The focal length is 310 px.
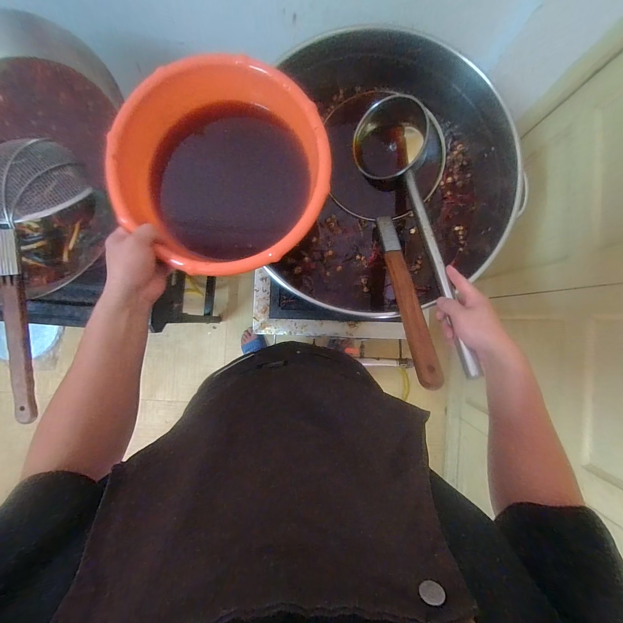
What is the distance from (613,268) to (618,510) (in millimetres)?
571

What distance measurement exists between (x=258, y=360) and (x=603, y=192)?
1002 millimetres

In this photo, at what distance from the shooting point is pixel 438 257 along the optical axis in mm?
537

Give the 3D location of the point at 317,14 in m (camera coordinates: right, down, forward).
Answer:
(0.014, -0.722, 0.745)

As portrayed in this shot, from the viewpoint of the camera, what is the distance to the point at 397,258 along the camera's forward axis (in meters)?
0.578

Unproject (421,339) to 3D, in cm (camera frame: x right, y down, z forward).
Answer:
(16.8, 4.2, 46.8)

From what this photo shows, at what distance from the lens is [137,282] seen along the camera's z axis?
0.404 m

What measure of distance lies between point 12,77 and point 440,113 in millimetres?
911

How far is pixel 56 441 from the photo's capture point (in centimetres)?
34.5

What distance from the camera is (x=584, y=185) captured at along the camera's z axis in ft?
2.831

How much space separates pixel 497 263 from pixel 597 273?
36.9 cm

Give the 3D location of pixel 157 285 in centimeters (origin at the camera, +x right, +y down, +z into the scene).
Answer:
(-21.9, -3.7, 43.5)

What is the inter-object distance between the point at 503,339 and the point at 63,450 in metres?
0.559

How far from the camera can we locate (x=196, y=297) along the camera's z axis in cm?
154.9

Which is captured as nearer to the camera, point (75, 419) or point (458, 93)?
point (75, 419)

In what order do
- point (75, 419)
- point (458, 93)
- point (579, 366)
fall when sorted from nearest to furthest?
1. point (75, 419)
2. point (458, 93)
3. point (579, 366)

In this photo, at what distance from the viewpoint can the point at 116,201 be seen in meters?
0.429

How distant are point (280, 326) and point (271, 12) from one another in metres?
0.870

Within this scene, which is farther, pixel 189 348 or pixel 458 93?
pixel 189 348

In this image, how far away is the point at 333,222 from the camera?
2.211ft

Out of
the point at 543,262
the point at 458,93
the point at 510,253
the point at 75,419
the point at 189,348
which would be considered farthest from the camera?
the point at 189,348

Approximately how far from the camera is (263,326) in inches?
43.43

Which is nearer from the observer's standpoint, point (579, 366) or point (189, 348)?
point (579, 366)
